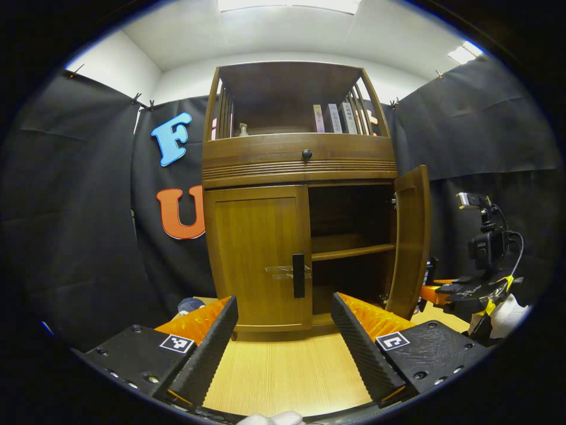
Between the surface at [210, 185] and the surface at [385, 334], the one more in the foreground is the surface at [385, 334].
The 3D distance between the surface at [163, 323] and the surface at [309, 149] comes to 1.196 m.
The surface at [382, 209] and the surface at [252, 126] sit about 0.683 m from each other.
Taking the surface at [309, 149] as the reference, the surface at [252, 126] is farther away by 0.330 m.
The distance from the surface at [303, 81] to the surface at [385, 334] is 0.843 m.
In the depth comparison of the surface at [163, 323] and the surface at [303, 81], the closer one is the surface at [303, 81].
